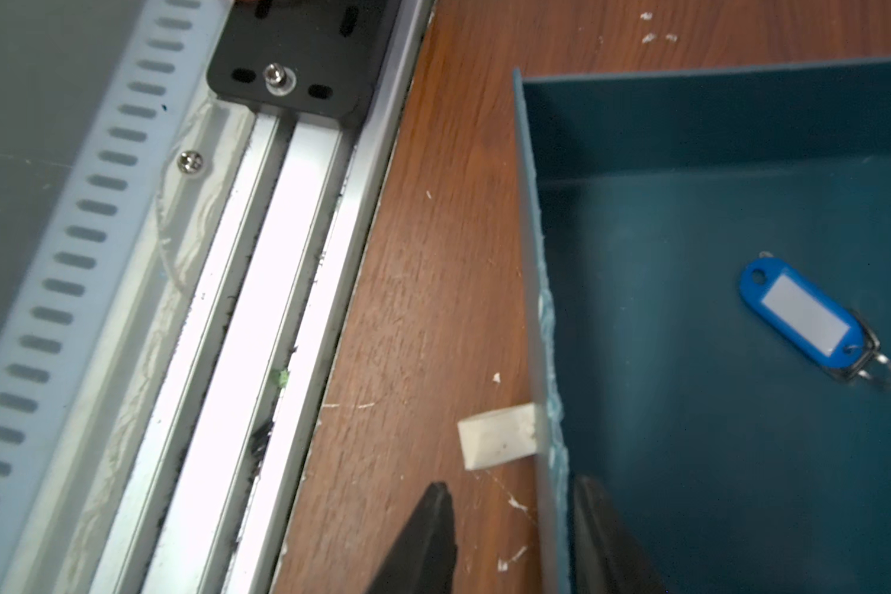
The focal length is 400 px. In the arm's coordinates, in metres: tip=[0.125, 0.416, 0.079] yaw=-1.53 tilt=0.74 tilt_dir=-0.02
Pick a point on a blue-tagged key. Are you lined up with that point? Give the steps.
Blue-tagged key: pixel (830, 333)
Spot straight below the gripper: (480, 464)
Error right in the picture ≈ 0.125 m
Error up in the picture ≈ 0.044 m
Picture right, in the arm's axes = (cos(yaw), sin(yaw)) = (cos(-1.53), sin(-1.53)) = (0.041, -0.999)
Picture up, in the arm's axes = (-sin(yaw), cos(yaw)) = (0.999, 0.041)
Move = error right * picture right + error up * picture up = 0.125 * (0.041, -0.999) + 0.044 * (0.999, 0.041) = (0.049, -0.123) m
New position = tip + move = (0.125, 0.416) + (0.049, -0.123) = (0.174, 0.293) m
Distance to move = sqrt(0.049^2 + (-0.123)^2) = 0.132 m
Lined up (within 0.02 m)? 0.132 >= 0.02, so no
